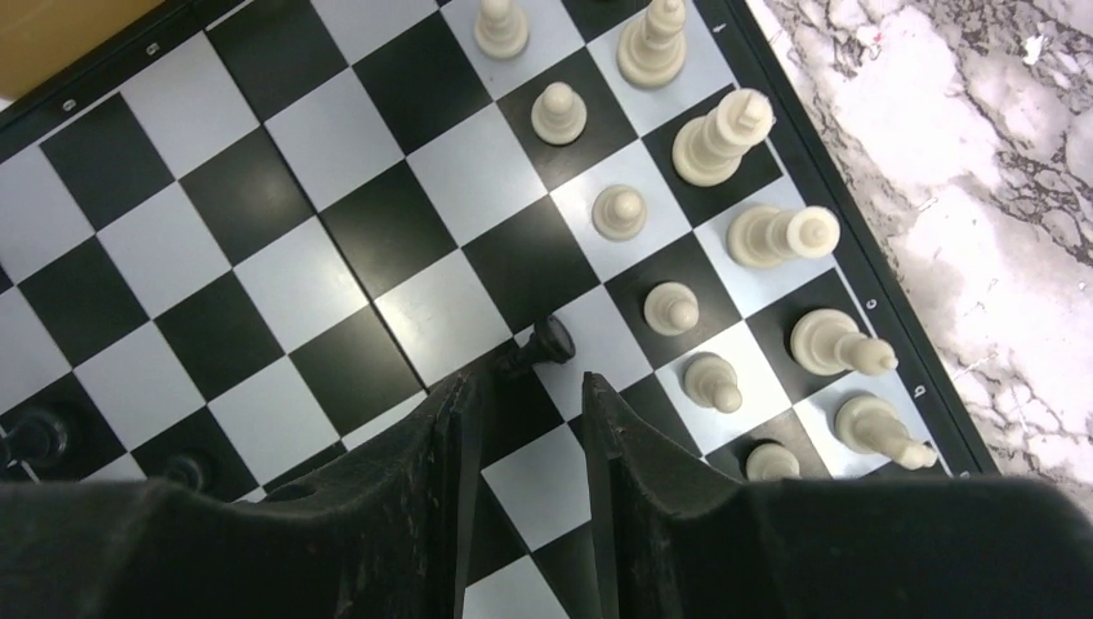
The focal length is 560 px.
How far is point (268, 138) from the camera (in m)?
0.168
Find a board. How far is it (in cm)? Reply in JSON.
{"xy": [298, 232], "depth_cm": 17.1}
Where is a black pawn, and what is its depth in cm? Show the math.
Position in the image: (548, 347)
Endpoints: (498, 368), (568, 333)
Span in the image = sqrt((568 - 498)^2 + (368 - 333)^2) = 78 px
Real span: about 2.4 cm
Distance = focal length * real span / span in the image = 560 * 2.4 / 78 = 17.2 cm
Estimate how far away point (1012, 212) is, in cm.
18.2
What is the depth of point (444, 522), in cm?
9.6
